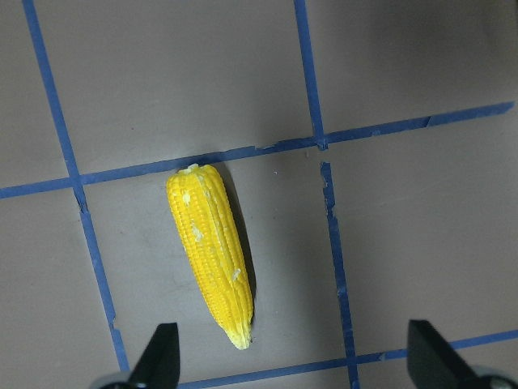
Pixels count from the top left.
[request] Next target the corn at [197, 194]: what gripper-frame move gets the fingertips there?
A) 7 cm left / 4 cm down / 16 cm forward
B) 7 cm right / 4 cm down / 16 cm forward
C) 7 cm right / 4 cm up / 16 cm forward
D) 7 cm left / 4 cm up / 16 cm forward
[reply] D) 7 cm left / 4 cm up / 16 cm forward
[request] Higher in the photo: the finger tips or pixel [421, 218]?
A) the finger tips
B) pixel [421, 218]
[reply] B) pixel [421, 218]
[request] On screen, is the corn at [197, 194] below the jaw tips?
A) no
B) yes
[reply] A) no
